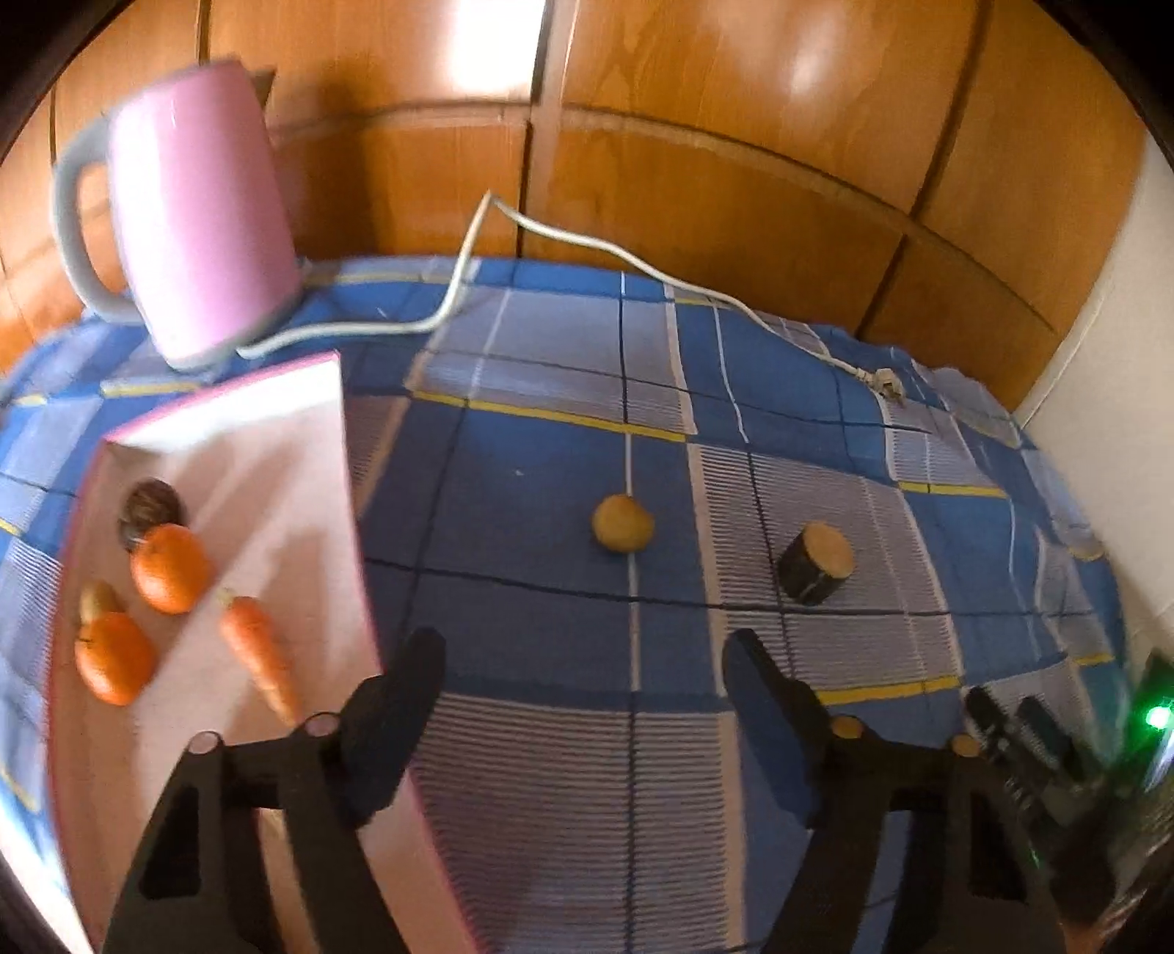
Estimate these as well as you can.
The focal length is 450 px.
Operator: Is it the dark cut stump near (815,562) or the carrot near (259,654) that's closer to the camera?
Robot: the carrot
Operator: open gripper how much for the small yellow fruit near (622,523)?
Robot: 0.028 m
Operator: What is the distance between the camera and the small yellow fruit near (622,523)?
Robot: 0.193 m
